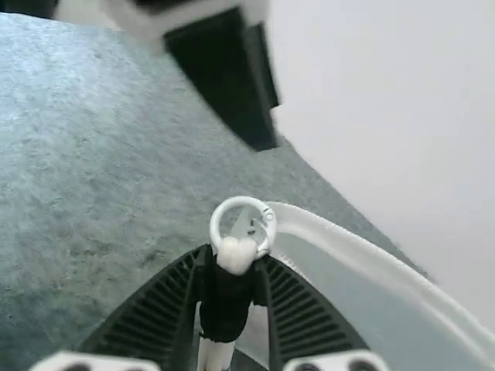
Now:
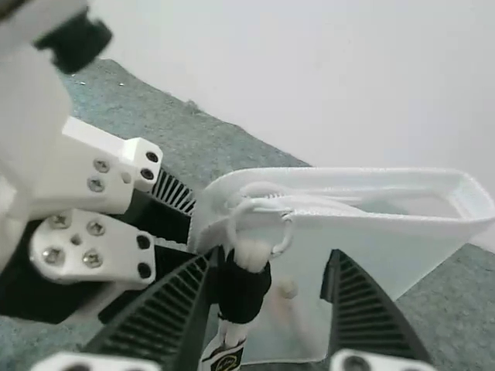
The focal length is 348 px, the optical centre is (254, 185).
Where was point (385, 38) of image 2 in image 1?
[455, 103]
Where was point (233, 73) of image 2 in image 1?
[296, 88]
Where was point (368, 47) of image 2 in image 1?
[435, 106]
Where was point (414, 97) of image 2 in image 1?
[464, 167]
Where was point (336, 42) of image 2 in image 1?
[405, 92]
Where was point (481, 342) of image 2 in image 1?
out of view
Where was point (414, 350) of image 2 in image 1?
on the gripper
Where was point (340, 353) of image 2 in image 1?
on the gripper
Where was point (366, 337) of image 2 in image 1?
on the gripper
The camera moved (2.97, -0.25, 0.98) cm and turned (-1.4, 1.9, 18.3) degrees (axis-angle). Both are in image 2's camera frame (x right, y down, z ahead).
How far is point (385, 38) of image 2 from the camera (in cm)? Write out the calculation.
In image 1: (455, 103)
Lens distortion: small
Without the rotation = (455, 103) rotated by (1.4, -1.9, -18.3) degrees = (405, 39)
Disparity in x = 405 - 385 = 20 px
Pixels from centre = 405 - 254 = 151 px
Depth = (focal length * move right - pixels from centre * move ahead) / disparity = (348 * 2.97 - 151 * 0.98) / 20 = (1033.56 - 147.98) / 20 = 885.58 / 20 = 44.3 cm
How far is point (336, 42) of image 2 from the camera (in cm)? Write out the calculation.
In image 1: (405, 92)
Lens distortion: small
Without the rotation = (405, 92) rotated by (1.4, -1.9, -18.3) degrees = (355, 43)
Disparity in x = 355 - 336 = 19 px
Pixels from centre = 355 - 254 = 101 px
Depth = (focal length * move right - pixels from centre * move ahead) / disparity = (348 * 2.97 - 101 * 0.98) / 19 = (1033.56 - 98.98) / 19 = 934.58 / 19 = 49.2 cm
